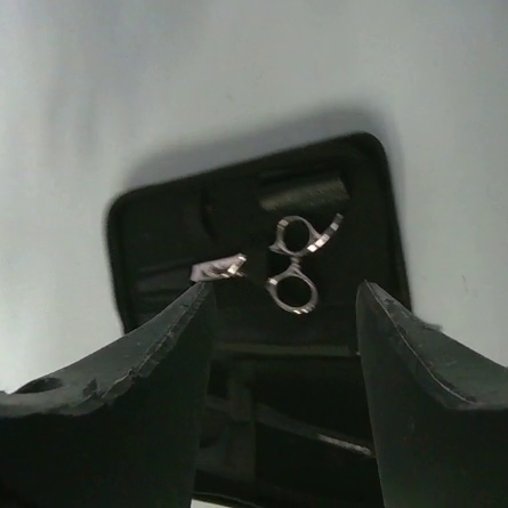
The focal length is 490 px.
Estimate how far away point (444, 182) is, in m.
0.25
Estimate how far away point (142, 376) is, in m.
0.08
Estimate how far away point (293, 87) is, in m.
0.29
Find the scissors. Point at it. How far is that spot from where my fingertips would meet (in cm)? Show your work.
Where the fingertips would meet: pixel (285, 292), depth ≈ 14.9 cm
Scissors: pixel (220, 268), depth ≈ 31.3 cm
Forward = object depth − fingertip depth = 31.3 − 14.9 = 16.4 cm
Right of the fingertips ≈ -4.2 cm
Down from the fingertips ≈ 0.4 cm
Straight-line distance = √(forward² + right² + down²) = √(16.4² + (-4.2)² + 0.4²) = 16.9 cm
